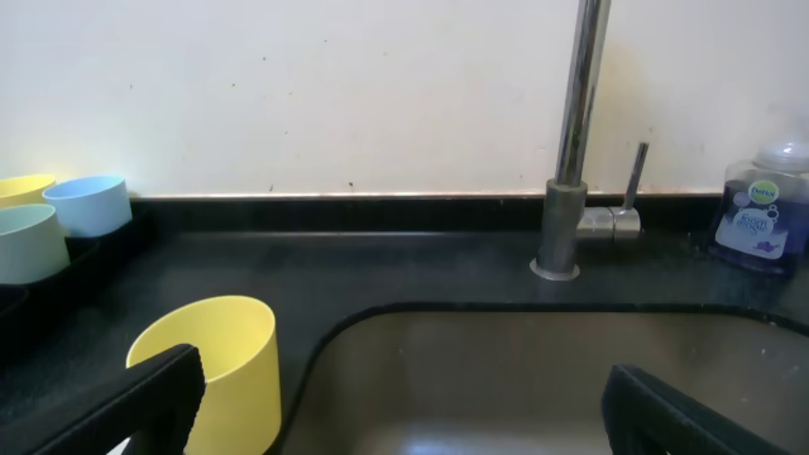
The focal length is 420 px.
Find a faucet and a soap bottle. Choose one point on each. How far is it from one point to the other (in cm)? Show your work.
Faucet: pixel (571, 221), depth ≈ 40.0 cm
Soap bottle: pixel (760, 229), depth ≈ 42.5 cm
Gap in the image plane ≈ 20.6 cm
Depth gap = 42.5 - 40.0 = 2.5 cm
Straight-line distance = √(gap in the image plane² + depth gap²) = √(20.6² + 2.5²) = 20.8 cm
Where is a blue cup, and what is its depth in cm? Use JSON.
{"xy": [89, 200], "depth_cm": 45.2}
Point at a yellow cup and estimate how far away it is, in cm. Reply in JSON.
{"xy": [225, 324], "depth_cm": 27.2}
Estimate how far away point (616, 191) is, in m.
0.52
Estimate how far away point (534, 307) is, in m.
0.38
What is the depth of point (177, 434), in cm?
8.6
